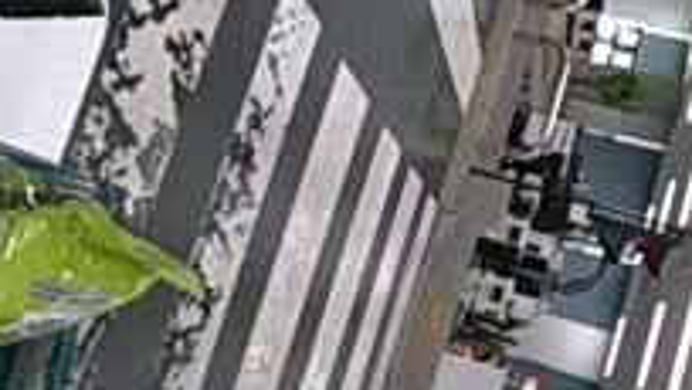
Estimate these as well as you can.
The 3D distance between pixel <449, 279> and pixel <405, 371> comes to 1.12 m.
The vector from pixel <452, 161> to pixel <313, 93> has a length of 3.52 m.
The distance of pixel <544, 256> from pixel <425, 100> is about 5.35 m.
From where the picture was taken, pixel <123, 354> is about 2.15 m away.
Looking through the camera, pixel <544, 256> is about 9.63 m away.
